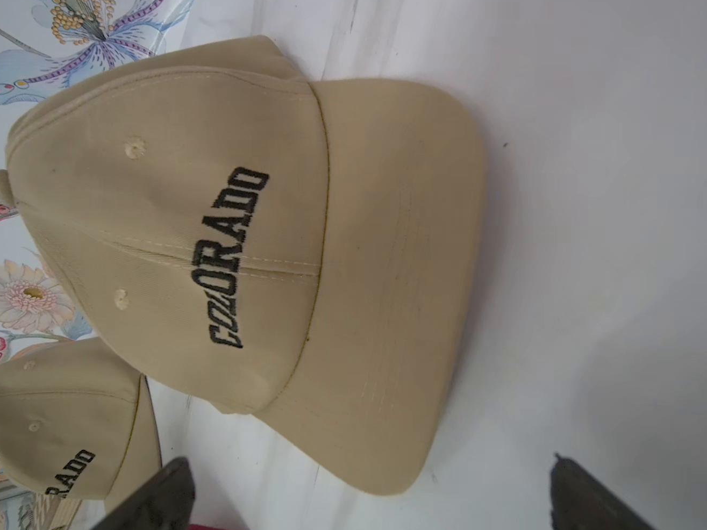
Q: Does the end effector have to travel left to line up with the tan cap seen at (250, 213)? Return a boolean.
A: true
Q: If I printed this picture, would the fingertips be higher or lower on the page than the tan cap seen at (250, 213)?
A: lower
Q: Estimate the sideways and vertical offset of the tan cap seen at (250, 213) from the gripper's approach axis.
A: left: 5 centimeters and up: 4 centimeters
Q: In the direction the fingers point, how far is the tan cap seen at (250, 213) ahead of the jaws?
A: 8 centimeters
